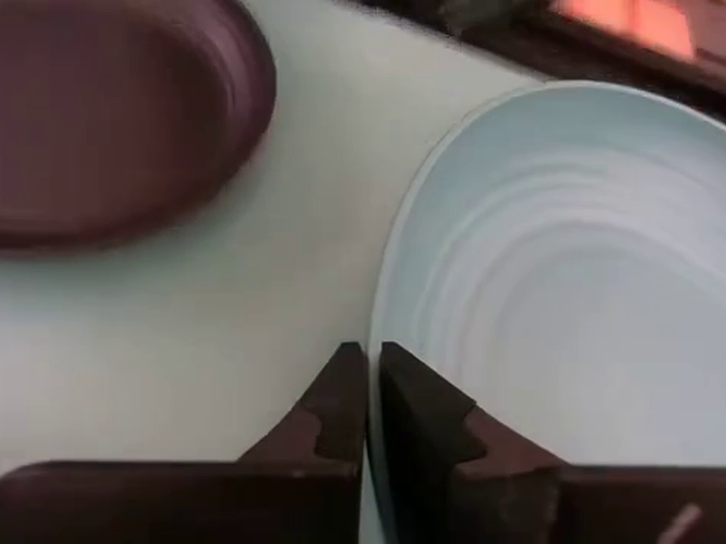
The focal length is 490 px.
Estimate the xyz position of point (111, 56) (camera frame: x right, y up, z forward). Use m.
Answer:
(-0.108, 0.093, 0.201)

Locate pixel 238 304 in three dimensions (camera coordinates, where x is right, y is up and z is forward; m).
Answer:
(-0.045, -0.012, 0.174)

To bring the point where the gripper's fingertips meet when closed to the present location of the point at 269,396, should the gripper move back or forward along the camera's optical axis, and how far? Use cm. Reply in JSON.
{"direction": "forward", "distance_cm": 5.3}

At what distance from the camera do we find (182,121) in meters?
0.196

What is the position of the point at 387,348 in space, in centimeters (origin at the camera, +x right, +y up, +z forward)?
(0.5, -1.6, 10.1)

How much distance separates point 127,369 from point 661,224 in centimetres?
19.1

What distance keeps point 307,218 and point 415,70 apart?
108mm

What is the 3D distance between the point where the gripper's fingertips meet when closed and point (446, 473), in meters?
0.050

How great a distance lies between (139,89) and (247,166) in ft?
0.185

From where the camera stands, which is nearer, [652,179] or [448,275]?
[448,275]

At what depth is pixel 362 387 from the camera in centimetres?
8.1

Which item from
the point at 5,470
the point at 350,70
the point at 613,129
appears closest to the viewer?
the point at 5,470

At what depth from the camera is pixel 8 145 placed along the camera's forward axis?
0.172 meters

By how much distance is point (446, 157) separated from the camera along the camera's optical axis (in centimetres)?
14.8

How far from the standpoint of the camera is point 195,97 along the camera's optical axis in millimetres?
202

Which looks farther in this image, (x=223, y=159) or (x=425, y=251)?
(x=223, y=159)

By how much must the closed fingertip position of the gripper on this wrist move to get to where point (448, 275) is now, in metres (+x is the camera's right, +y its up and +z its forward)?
(0.025, 0.019, 0.042)

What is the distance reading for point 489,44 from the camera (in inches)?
10.75

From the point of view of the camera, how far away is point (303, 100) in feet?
0.731

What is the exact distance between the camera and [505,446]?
64 millimetres

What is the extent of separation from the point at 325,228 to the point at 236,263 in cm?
3.9

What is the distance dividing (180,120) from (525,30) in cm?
20.3

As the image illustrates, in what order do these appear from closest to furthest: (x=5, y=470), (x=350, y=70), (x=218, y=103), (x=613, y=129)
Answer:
1. (x=5, y=470)
2. (x=613, y=129)
3. (x=218, y=103)
4. (x=350, y=70)

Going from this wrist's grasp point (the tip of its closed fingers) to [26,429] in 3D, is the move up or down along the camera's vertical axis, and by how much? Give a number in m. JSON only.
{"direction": "down", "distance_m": 0.027}

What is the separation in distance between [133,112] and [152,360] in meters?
0.104

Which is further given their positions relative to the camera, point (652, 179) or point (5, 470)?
point (652, 179)

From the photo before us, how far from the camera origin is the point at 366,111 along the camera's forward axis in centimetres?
23.0
